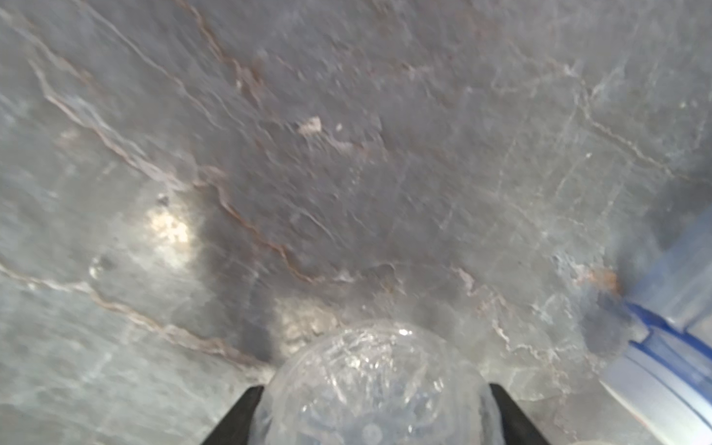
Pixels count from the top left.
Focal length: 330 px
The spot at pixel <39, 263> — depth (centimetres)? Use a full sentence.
The camera is separated from the spot at pixel <39, 263> by 8.4 cm.
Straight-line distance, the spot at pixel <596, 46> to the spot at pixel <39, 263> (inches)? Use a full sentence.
The estimated distance from the spot at pixel <39, 263> to the spot at pixel <596, 46> is 6.4 in.
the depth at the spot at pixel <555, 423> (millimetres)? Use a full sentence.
In camera coordinates, the spot at pixel <555, 423> has a depth of 154 mm.
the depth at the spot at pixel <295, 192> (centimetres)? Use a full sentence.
The distance from the camera to the spot at pixel <295, 192> is 9.2 cm.
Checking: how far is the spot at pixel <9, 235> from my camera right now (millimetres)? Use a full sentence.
Seen from the camera, the spot at pixel <9, 235> lies at a depth of 80 mm.
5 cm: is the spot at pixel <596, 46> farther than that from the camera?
Yep
